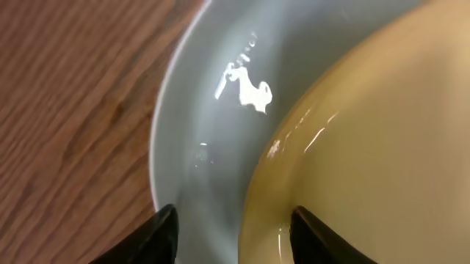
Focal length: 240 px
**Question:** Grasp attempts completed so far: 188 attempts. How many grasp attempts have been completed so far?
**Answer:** So far, 188 grasp attempts have been completed.

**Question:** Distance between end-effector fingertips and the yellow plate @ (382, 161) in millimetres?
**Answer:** Approximately 62 mm.

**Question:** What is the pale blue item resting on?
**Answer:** The pale blue item is resting on a brown wood-grain surface.

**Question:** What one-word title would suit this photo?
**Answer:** Tableware

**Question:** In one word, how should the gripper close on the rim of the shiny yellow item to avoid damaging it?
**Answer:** Gently

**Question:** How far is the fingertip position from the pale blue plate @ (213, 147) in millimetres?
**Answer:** Approximately 31 mm.

